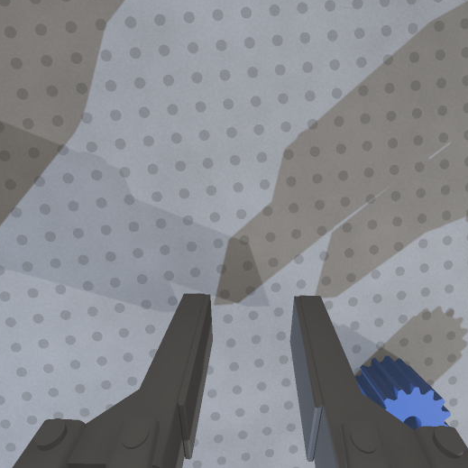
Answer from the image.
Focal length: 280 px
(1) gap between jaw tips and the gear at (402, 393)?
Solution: About 2.2 inches.
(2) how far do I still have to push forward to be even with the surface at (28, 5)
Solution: About 1.5 inches.
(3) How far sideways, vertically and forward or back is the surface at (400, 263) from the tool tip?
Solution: Right: 2.3 inches / up: 0.4 inches / forward: 0.8 inches.
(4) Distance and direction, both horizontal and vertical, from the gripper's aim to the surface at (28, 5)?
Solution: Left: 2.9 inches / up: 3.8 inches.
